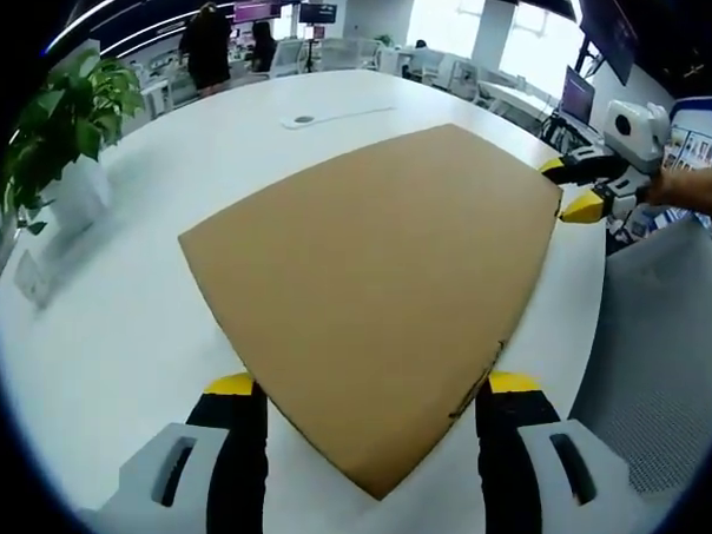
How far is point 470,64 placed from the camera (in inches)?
123.86

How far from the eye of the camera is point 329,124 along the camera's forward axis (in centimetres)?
42.5

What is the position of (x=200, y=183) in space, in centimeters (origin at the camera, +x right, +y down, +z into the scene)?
(-22.7, -11.9, 29.7)

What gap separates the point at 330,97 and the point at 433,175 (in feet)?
1.863

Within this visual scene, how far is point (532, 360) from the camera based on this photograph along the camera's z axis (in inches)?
6.86

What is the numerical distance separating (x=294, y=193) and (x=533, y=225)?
0.165 meters

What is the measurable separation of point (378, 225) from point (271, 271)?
0.058 m

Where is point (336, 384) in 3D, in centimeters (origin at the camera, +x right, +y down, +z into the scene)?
(-0.7, 4.0, 7.8)

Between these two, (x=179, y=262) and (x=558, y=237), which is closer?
(x=179, y=262)

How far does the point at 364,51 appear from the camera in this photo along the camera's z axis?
263.4 centimetres

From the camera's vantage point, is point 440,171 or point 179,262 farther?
point 179,262

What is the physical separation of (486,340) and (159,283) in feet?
0.914

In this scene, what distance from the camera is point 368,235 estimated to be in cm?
12.2

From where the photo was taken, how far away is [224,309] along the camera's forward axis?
0.093 metres

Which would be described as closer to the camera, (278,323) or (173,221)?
(278,323)

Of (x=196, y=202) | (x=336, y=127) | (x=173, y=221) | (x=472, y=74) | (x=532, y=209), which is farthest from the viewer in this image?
(x=472, y=74)

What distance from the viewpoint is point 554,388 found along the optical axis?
0.155 metres

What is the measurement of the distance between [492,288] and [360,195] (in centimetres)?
8.8

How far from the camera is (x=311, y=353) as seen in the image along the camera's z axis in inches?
3.34

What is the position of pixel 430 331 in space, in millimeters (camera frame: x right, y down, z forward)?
(29, 26, 94)

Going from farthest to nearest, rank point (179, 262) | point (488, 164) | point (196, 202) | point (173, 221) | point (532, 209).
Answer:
point (196, 202) → point (173, 221) → point (179, 262) → point (488, 164) → point (532, 209)

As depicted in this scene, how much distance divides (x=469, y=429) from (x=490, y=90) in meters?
2.515

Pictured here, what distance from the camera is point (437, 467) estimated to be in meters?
0.126
